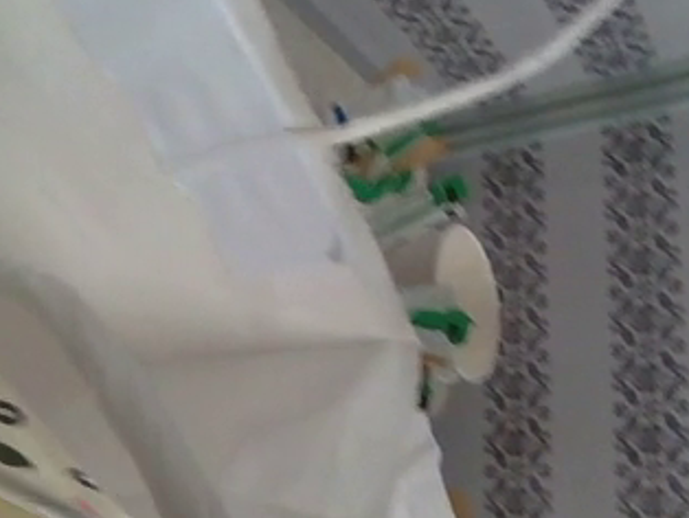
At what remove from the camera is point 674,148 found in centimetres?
91.0

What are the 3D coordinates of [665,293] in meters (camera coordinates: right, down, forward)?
(0.313, 0.035, 0.869)

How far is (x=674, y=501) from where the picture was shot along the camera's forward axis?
80.3 cm

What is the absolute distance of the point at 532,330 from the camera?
3.028 feet

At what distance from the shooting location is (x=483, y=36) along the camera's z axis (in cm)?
87.1

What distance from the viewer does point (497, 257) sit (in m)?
0.970

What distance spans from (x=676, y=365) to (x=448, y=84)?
0.371m

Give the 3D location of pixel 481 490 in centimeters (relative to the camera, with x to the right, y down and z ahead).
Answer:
(14.2, 24.1, 89.3)

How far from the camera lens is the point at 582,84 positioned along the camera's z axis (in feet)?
3.090

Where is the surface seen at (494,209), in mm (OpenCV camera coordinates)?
(165, -53, 988)

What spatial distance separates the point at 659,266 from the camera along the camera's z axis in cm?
88.0

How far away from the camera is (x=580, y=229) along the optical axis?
3.059 ft

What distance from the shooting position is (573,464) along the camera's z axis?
2.815 feet
